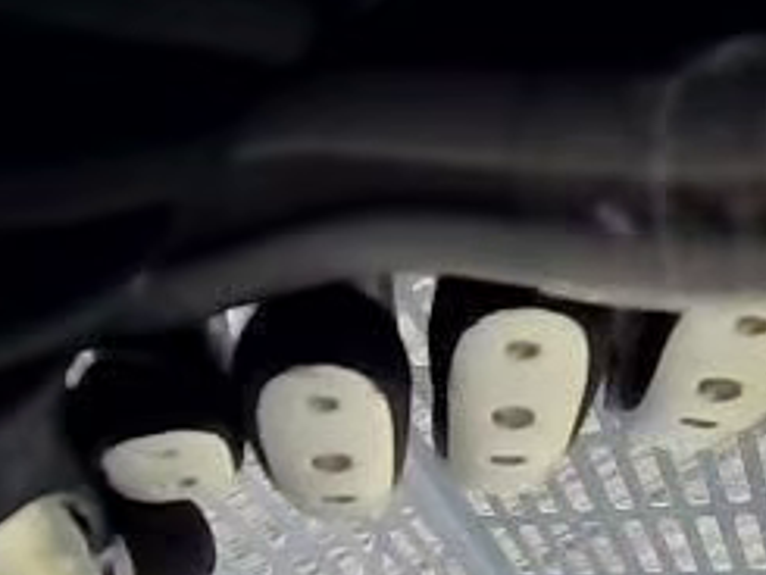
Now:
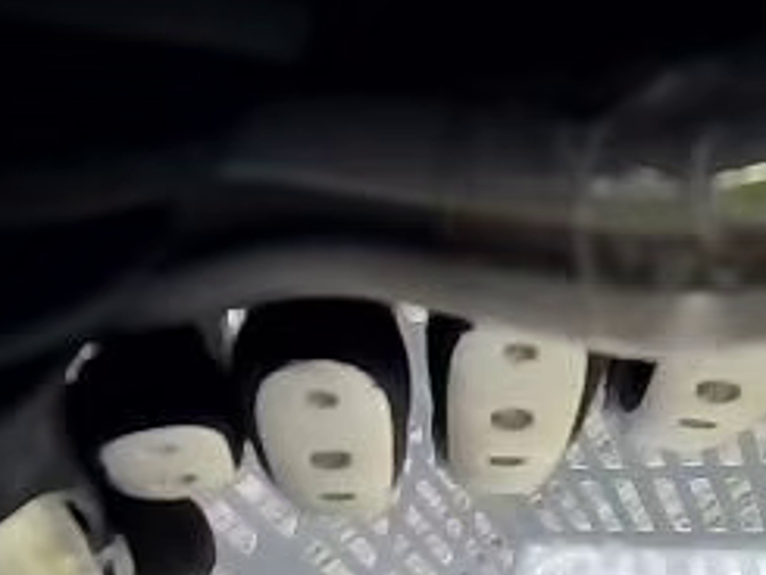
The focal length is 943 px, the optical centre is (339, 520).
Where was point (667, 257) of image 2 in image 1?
on the gripper
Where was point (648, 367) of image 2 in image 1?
on the gripper
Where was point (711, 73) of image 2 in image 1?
on the gripper
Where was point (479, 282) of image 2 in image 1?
on the gripper
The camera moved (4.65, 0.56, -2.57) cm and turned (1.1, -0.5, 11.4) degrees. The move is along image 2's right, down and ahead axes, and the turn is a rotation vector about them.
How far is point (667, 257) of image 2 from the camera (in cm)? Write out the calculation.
In image 1: it moves with the camera, so can't triangulate
Estimated depth ≈ 5.7 cm
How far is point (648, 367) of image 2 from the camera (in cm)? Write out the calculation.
In image 1: it moves with the camera, so can't triangulate
Estimated depth ≈ 8.9 cm
